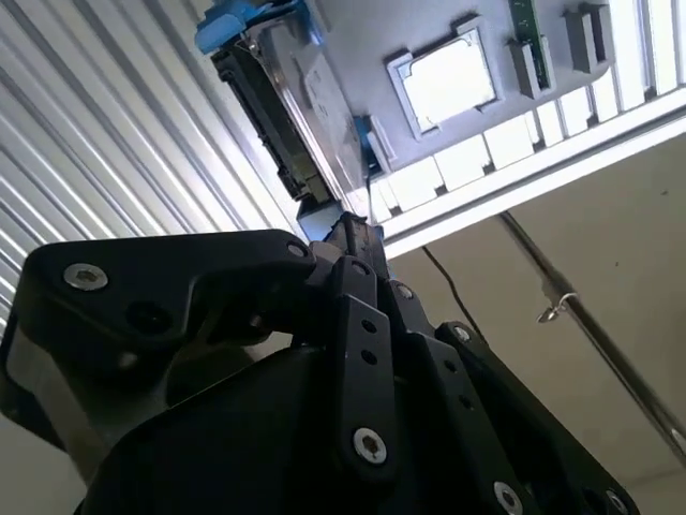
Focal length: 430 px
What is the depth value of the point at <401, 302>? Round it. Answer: 12cm.
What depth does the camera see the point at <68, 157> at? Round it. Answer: 33cm.
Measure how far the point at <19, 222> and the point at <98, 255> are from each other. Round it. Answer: 36cm.
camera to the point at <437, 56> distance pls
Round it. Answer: 27cm.
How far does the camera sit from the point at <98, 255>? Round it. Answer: 8cm.
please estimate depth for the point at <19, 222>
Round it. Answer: 36cm.
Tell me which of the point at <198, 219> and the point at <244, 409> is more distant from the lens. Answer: The point at <198, 219>.
